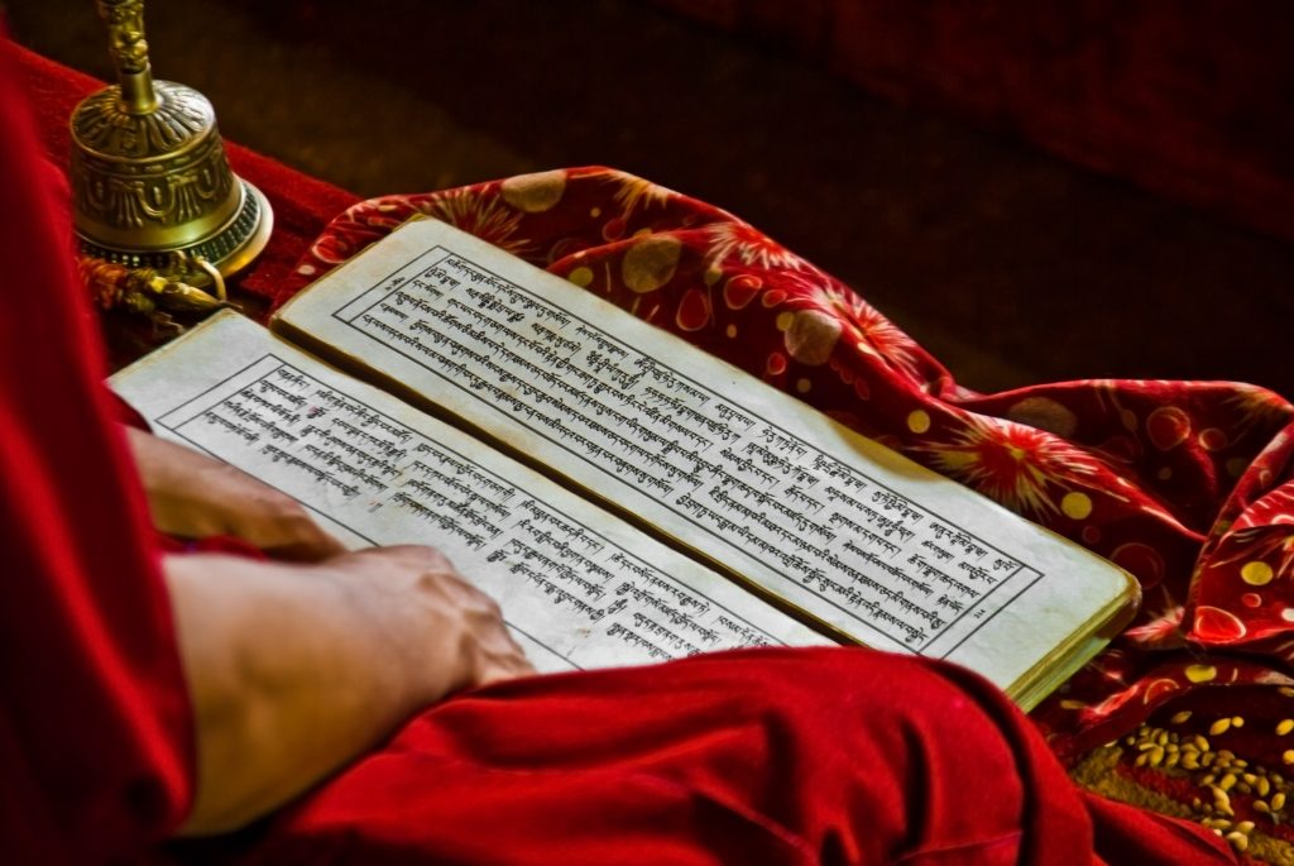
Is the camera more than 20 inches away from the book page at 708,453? Yes
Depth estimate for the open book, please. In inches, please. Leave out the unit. 39.7
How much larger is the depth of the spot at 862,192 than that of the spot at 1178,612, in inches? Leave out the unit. 23.2
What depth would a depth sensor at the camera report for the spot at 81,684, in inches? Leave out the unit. 26.1
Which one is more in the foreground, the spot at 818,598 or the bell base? spot at 818,598
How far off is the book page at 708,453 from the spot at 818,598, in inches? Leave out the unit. 3.4
